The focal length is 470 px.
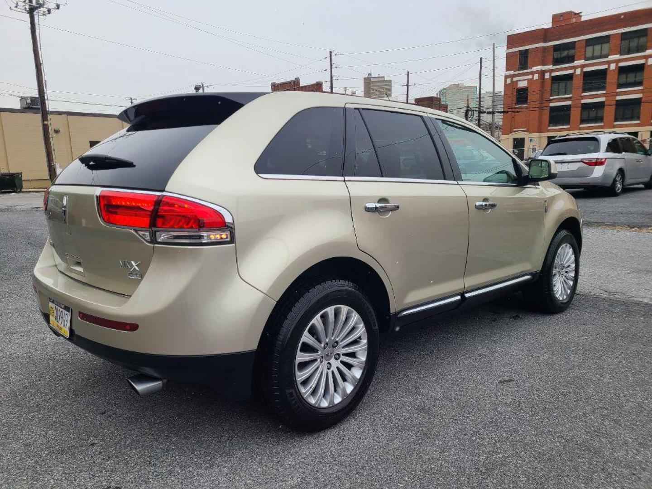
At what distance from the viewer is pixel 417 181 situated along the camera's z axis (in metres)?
3.02

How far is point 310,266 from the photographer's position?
7.68 feet

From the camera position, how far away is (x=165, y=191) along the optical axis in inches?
80.7

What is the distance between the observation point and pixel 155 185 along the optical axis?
6.88 ft

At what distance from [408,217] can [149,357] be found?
5.33ft

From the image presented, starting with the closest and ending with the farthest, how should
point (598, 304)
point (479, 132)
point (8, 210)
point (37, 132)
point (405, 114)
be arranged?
point (405, 114), point (479, 132), point (598, 304), point (8, 210), point (37, 132)

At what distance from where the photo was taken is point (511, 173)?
3.87 m

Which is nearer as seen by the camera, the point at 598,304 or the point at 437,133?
the point at 437,133

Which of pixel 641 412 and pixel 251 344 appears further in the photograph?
pixel 641 412

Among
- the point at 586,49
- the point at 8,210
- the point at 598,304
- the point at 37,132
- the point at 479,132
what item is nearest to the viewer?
the point at 479,132

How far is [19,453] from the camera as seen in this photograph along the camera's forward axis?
90.7 inches

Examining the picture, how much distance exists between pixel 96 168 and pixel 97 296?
26.1 inches

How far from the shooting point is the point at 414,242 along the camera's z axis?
9.50ft

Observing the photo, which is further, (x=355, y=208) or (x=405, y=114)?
(x=405, y=114)

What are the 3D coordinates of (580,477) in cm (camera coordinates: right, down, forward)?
(113, 104, 211)

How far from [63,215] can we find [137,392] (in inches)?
41.5

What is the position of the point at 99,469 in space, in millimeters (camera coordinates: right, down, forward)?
(-1042, 1038, 2182)

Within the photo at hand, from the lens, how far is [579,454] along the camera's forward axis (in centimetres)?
227

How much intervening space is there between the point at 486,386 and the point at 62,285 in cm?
253

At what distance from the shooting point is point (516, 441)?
2377 millimetres

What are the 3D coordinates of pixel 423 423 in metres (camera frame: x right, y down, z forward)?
(0.53, 0.96, 2.55)

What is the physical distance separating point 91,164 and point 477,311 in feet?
11.6

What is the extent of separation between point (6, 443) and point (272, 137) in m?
2.05
